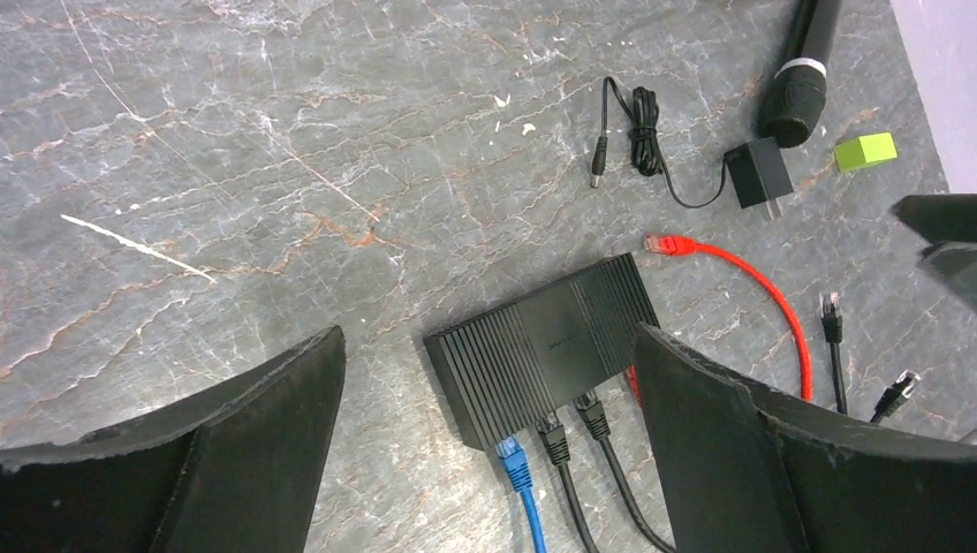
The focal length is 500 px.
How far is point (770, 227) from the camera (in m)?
0.414
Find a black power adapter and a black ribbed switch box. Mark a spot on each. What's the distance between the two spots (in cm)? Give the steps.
Black power adapter: at (755, 160), depth ≈ 38.2 cm
Black ribbed switch box: at (540, 348), depth ≈ 28.4 cm
Gap across the image ≈ 21.7 cm
Depth gap = 38.2 - 28.4 = 9.8 cm
Distance = √(gap across the image² + depth gap²) = √(21.7² + 9.8²) = 23.8 cm
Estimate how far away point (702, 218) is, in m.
0.385
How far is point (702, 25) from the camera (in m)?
0.417
